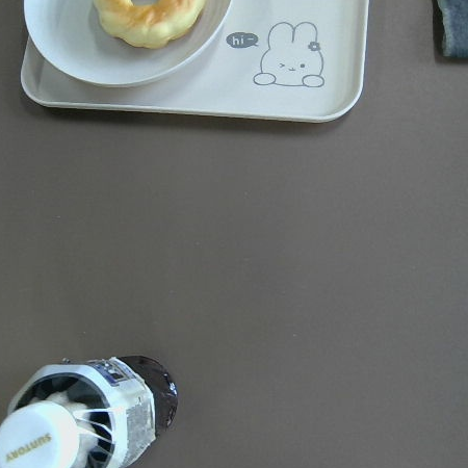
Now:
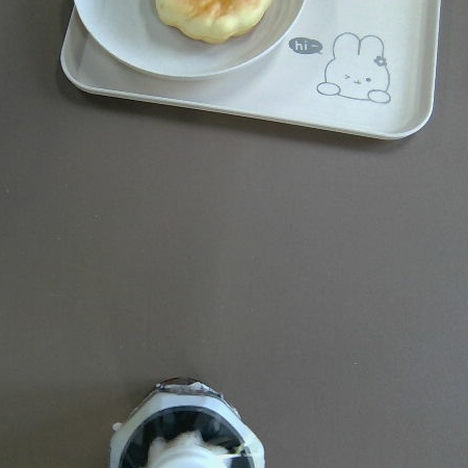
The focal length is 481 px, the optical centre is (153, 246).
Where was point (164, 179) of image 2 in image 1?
[116, 178]
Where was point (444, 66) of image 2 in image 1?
[378, 43]
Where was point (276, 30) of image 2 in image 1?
[211, 29]
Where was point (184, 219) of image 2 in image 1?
[135, 214]
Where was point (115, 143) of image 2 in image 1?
[73, 149]
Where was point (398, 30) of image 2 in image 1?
[332, 14]
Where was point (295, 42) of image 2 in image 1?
[232, 37]
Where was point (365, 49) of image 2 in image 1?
[299, 36]
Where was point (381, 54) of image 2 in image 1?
[314, 39]
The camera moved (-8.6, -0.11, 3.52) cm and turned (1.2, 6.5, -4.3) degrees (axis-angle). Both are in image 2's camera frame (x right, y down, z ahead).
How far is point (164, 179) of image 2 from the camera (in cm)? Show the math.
Match in image 1: (116, 178)
Lens distortion: small
Corrected for the turn = (116, 178) rotated by (-1.2, -6.5, 4.3) degrees = (66, 183)
Parallax in x = 66 - 164 = -98 px
Pixels from centre = 66 - 153 = -87 px
Depth = (focal length * move right - pixels from centre * move ahead) / parallax = (481 * (-8.6) - (-87) * 3.52) / (-98) = (-4136.6 - (-306.24)) / (-98) = -3830.36 / (-98) = 39.1 cm
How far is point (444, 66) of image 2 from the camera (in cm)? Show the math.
Match in image 1: (378, 43)
Lens distortion: small
Corrected for the turn = (378, 43) rotated by (-1.2, -6.5, 4.3) degrees = (326, 78)
Parallax in x = 326 - 444 = -118 px
Pixels from centre = 326 - 153 = 173 px
Depth = (focal length * move right - pixels from centre * move ahead) / parallax = (481 * (-8.6) - 173 * 3.52) / (-118) = (-4136.6 - 608.96) / (-118) = -4745.56 / (-118) = 40.2 cm
